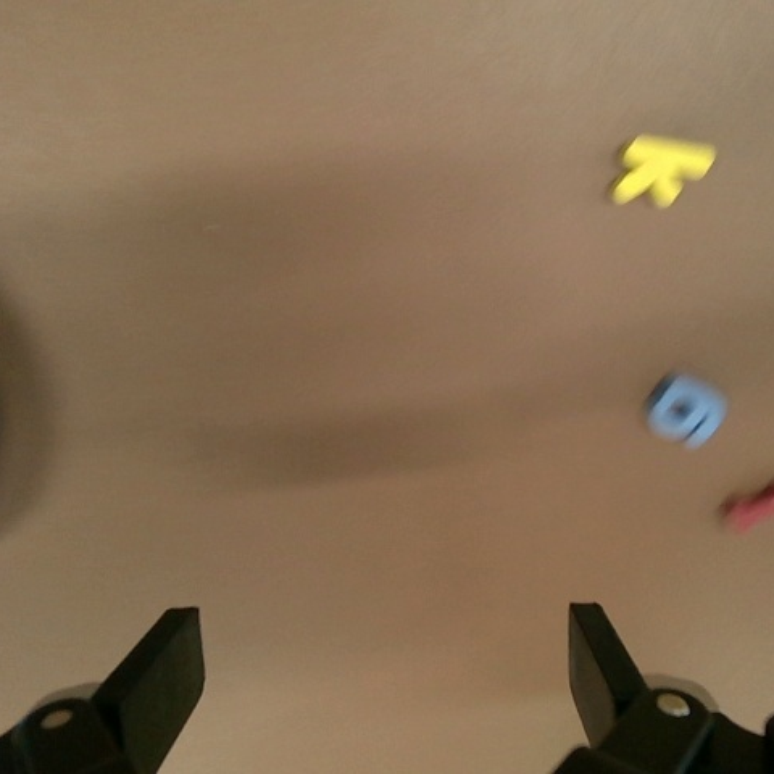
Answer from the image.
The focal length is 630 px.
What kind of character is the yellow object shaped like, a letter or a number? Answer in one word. Letter
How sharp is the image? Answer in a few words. Somewhat blurry and soft
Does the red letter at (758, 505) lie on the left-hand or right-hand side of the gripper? Right.
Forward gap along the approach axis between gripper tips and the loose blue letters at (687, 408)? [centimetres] Around 12.3 cm to go.
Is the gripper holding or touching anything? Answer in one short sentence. No, the gripper is open with nothing between its fingers.
